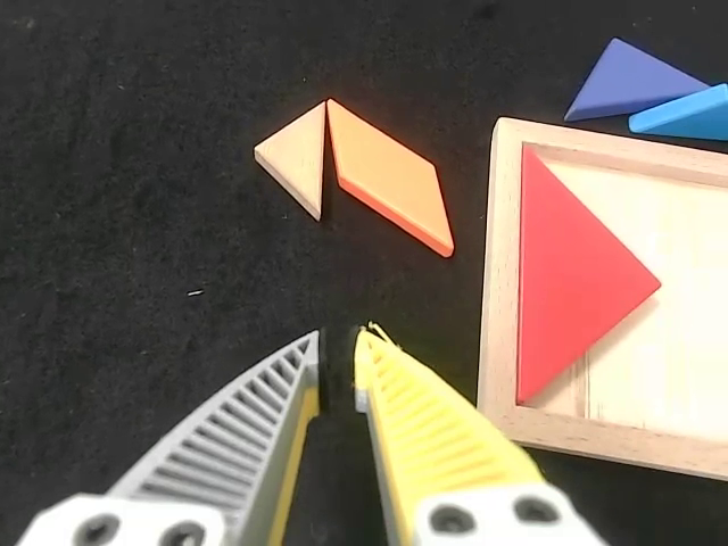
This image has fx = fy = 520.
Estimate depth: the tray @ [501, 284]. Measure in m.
It's 0.177 meters away.

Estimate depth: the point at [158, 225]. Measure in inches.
It's roughly 7.1 inches from the lens.

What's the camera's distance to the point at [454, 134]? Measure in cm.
Roughly 20.4 centimeters.

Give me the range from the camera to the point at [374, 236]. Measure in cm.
Close to 18.5 centimeters.

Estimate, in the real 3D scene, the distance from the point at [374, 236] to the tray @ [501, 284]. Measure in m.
Estimated: 0.047 meters.

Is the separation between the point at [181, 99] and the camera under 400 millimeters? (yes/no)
Yes.

